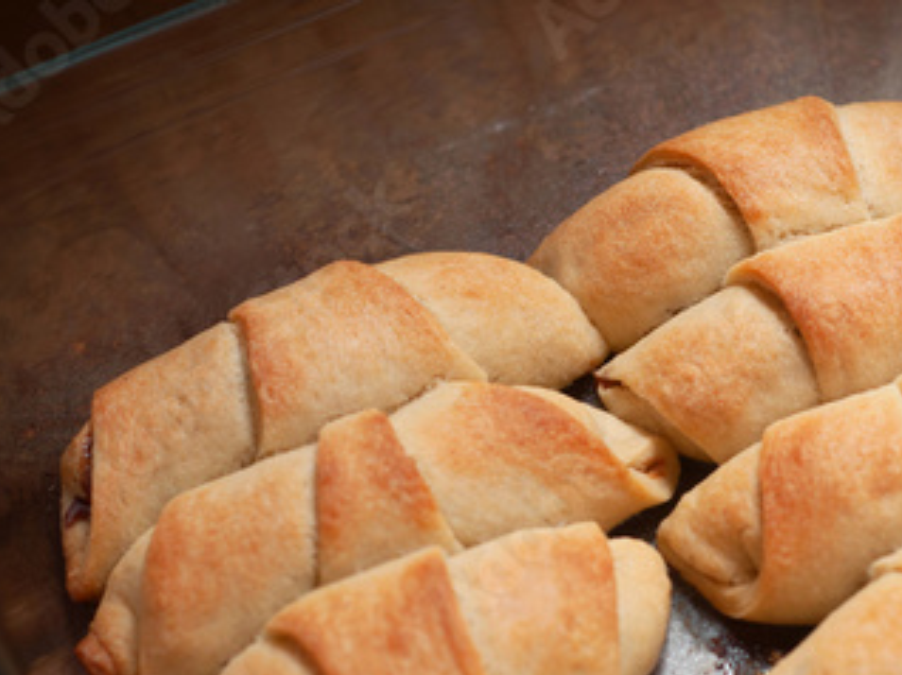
How far into the scene is the baked crust at <355, 520>, counting from the camera?
A. 510 mm
B. 875 mm
C. 297 mm
Answer:
C.
